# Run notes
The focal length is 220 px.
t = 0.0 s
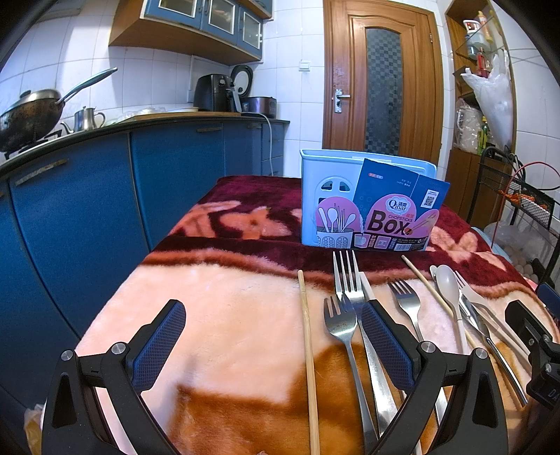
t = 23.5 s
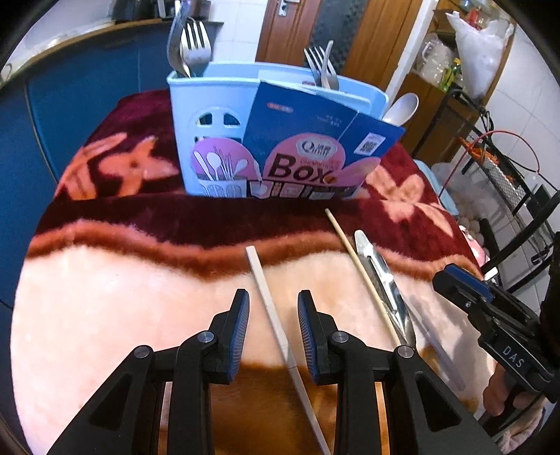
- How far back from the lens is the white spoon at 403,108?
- 0.162m.
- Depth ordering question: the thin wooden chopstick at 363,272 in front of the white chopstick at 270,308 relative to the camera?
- no
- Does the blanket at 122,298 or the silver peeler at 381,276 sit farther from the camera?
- The silver peeler is the farther one.
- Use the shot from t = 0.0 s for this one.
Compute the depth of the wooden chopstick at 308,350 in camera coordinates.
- Depth: 0.133m.
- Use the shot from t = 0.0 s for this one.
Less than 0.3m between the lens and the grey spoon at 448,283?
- yes
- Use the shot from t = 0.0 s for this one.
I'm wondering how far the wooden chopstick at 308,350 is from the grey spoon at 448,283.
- The distance is about 0.166m.
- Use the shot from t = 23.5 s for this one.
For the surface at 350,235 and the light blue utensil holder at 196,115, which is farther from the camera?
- I think the surface at 350,235.
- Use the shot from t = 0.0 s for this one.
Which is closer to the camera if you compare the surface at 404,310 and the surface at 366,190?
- That's the surface at 404,310.
